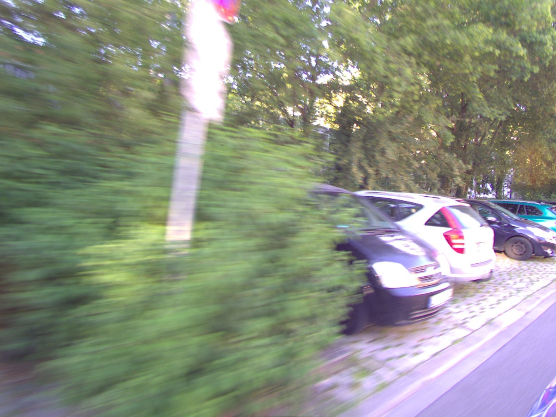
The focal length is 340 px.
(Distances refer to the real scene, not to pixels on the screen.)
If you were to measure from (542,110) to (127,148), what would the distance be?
13.6 meters

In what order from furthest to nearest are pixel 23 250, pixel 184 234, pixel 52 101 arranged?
pixel 52 101, pixel 23 250, pixel 184 234

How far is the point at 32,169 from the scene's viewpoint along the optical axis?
11.3ft

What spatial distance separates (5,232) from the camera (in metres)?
2.64

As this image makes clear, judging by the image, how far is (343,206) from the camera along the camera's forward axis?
150 inches

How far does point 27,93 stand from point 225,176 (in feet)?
8.24

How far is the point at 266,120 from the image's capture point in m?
3.35

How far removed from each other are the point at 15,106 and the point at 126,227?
1.97 metres

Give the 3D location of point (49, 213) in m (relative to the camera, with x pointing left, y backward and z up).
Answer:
(1.83, -2.85, -0.04)

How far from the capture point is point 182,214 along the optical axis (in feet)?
7.90

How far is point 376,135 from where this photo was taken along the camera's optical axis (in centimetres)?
918

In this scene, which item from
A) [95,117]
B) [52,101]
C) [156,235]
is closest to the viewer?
[156,235]

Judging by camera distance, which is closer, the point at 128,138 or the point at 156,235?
the point at 156,235

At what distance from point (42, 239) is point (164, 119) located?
11.7ft

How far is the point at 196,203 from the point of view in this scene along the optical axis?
8.22 feet

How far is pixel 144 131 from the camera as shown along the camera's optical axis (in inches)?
200

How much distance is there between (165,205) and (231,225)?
612mm

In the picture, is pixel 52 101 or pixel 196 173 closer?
pixel 196 173

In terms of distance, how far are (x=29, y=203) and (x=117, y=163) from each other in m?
0.83

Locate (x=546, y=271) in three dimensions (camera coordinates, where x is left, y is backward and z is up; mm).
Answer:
(-5943, -7436, -1336)

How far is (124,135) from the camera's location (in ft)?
15.8

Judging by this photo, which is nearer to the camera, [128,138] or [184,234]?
[184,234]

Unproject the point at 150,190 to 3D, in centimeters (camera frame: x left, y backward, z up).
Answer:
(90, -248, 12)
